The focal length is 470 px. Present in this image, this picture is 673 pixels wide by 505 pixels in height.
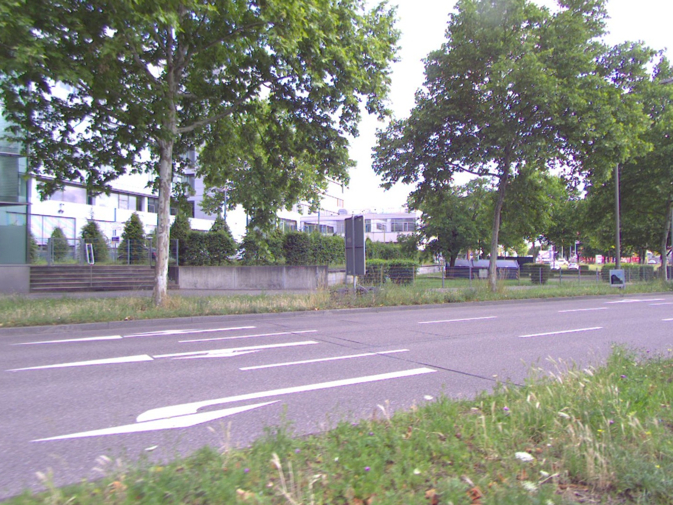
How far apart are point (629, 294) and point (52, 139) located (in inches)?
1027

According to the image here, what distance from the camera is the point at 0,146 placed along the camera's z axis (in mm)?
18404

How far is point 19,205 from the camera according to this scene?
18730 mm

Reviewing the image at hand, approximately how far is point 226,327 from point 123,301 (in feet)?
15.6

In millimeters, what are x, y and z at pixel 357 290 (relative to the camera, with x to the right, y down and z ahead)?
(709, 1268, 16511)

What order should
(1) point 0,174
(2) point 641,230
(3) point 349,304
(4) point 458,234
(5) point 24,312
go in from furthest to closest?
(2) point 641,230
(4) point 458,234
(1) point 0,174
(3) point 349,304
(5) point 24,312

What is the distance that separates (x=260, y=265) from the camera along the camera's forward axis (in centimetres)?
2479

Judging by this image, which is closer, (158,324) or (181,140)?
(158,324)

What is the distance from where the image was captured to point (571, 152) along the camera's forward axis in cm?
2277

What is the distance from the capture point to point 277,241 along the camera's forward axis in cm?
2561

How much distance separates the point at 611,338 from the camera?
29.4 ft

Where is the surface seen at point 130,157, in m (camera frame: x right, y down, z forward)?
(-6.62, -2.94, 14.70)

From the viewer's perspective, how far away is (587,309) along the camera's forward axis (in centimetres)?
1452

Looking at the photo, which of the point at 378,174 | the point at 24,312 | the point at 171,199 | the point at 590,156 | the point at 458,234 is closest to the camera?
the point at 24,312

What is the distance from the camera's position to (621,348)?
7.81 meters

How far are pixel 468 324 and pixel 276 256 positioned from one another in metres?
16.0

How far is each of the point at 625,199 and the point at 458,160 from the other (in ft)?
37.3

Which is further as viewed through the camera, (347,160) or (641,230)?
(641,230)

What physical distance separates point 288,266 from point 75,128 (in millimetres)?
14127

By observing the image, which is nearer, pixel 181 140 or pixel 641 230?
pixel 181 140

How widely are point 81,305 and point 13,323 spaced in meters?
2.57

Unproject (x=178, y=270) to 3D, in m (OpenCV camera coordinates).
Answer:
(-7.95, 0.87, 23.14)

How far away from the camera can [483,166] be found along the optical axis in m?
24.3
